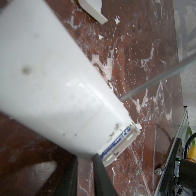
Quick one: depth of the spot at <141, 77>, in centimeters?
~21.1 centimeters
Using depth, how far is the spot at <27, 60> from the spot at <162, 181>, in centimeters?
~34.9 centimeters
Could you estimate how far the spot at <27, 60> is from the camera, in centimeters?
~5.1 centimeters
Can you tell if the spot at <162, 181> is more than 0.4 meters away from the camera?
no
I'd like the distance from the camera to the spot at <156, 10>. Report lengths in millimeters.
~286 millimeters
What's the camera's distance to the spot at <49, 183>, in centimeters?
~8.3 centimeters
